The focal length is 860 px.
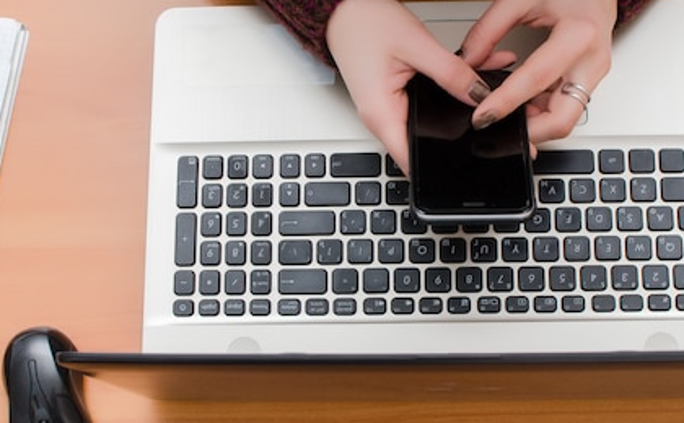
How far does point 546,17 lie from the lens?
0.63 m

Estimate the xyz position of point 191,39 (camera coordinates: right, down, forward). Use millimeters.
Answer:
(-115, -131, 658)

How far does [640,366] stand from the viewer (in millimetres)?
437

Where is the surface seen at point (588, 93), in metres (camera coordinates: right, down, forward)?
(0.17, -0.08, 0.61)

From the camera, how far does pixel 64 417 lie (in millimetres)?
621

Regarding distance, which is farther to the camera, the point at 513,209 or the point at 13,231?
the point at 13,231

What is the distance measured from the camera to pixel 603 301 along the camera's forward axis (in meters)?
0.60

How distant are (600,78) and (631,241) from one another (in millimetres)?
117

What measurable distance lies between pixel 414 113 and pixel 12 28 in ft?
1.11

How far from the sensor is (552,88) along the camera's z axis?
621mm

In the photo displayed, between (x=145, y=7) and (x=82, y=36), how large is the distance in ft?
0.19

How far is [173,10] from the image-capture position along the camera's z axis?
0.66 meters

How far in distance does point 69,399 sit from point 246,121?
24 cm

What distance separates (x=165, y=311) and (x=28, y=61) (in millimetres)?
249

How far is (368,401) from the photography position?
63 centimetres

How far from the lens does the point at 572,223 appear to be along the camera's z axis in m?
0.61

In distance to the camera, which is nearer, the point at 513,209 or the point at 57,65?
the point at 513,209

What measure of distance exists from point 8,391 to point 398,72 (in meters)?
0.37

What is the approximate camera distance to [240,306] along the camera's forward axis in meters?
0.60

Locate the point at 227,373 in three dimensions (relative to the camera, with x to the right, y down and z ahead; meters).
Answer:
(-0.06, 0.09, 0.46)
